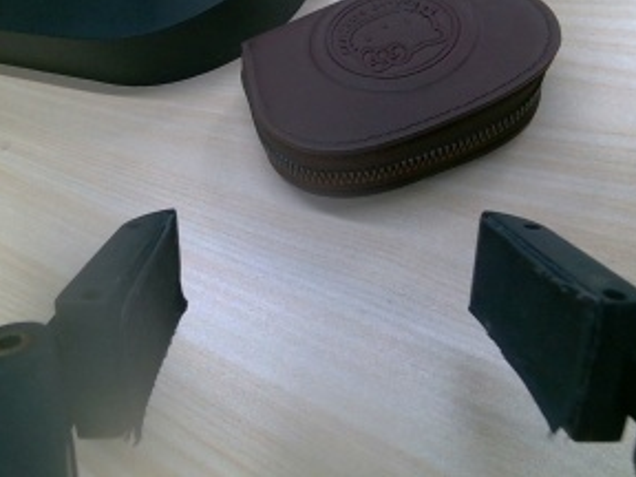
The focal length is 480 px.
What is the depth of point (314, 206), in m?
0.175
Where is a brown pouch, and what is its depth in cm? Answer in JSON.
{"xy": [394, 82], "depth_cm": 16.2}
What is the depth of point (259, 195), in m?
0.184
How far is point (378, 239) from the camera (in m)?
0.161
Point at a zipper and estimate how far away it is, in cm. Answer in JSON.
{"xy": [427, 162], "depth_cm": 16.0}
